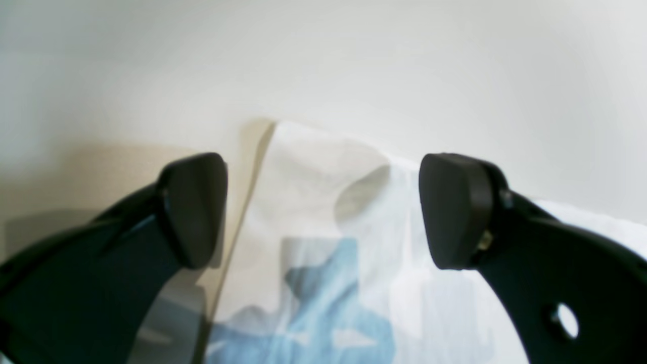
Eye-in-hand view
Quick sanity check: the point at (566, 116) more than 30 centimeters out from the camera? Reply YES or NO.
NO
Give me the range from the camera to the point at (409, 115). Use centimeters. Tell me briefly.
The depth of the point at (409, 115) is 15 centimeters.
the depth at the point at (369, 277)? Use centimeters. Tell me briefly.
From the viewpoint of this photo, the point at (369, 277) is 13 centimeters away.
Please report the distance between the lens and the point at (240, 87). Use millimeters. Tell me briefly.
The point at (240, 87) appears at a camera distance of 127 millimeters.
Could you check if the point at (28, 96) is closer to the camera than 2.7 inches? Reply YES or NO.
NO
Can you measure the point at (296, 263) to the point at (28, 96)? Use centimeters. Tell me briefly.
The straight-line distance between the point at (296, 263) and the point at (28, 96) is 13 centimeters.
